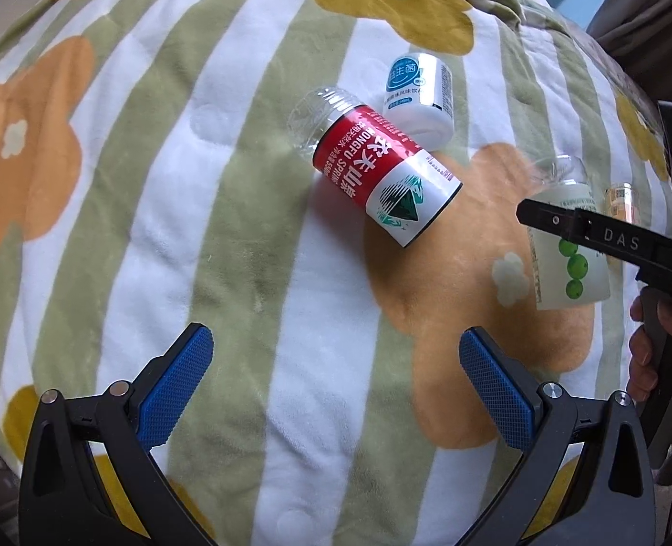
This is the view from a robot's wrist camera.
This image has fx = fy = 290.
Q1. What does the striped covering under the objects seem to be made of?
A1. It seems to be made of soft, plush fabric.

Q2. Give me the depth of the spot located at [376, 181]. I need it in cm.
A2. 18.7 cm

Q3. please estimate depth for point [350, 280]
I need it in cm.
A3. 22.9 cm

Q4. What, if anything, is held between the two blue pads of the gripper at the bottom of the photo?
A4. Nothing

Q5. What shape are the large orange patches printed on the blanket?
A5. Flower-shaped

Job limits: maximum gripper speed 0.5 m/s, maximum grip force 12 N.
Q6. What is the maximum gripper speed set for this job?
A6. 0.5 m/s

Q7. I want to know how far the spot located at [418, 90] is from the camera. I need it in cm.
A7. 20.0 cm

